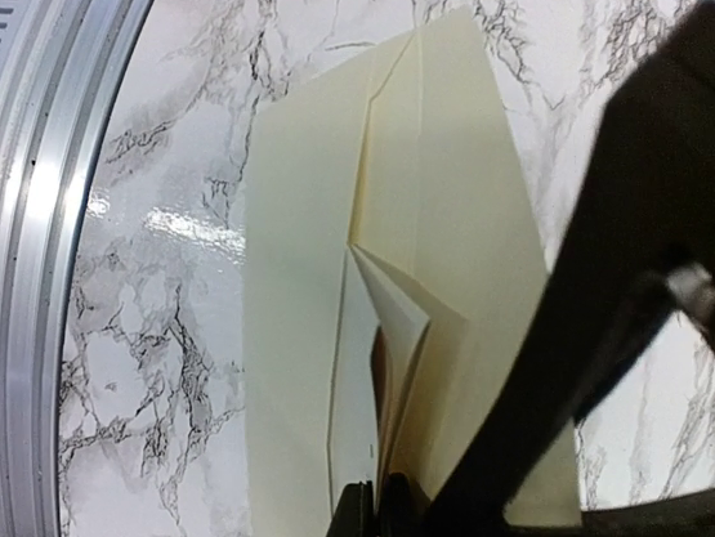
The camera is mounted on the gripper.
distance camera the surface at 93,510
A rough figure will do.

0.23m

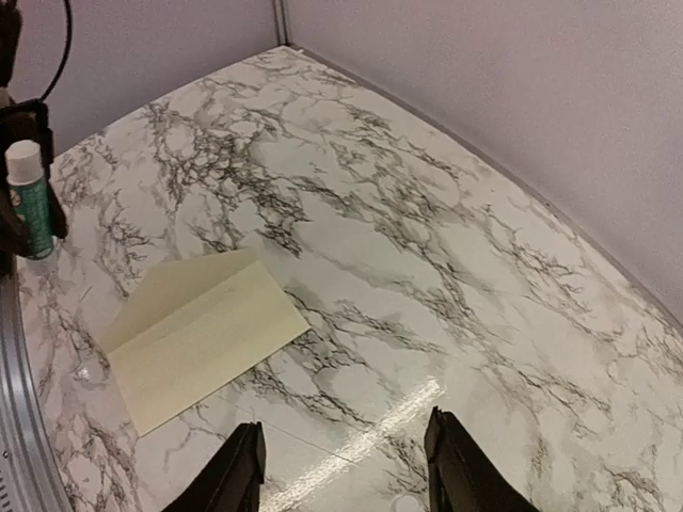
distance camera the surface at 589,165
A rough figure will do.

0.40m

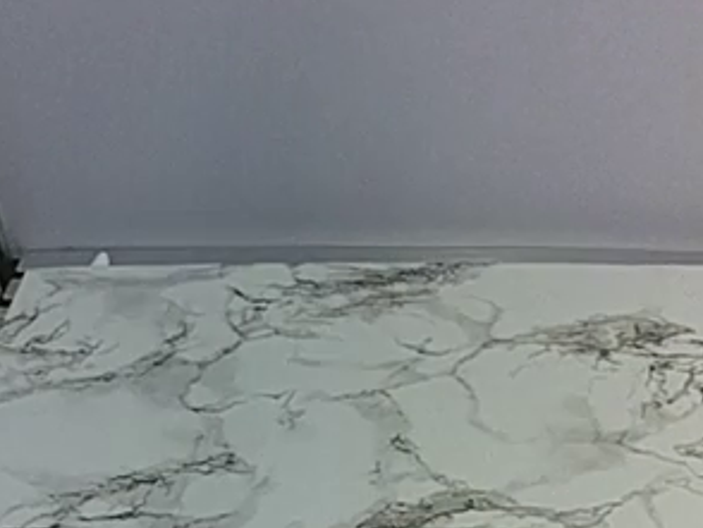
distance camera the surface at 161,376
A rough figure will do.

0.45m

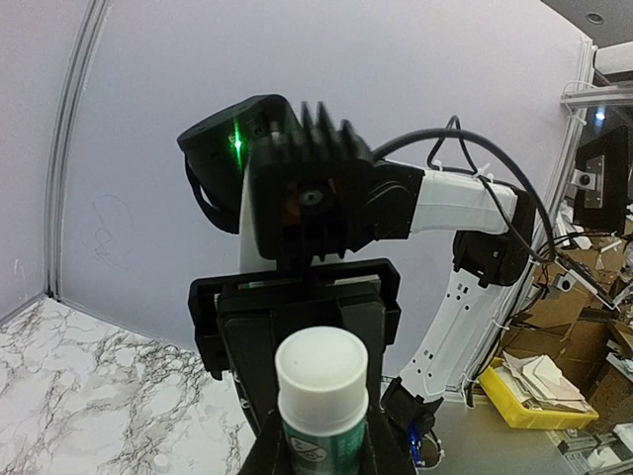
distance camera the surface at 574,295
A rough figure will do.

1.95m

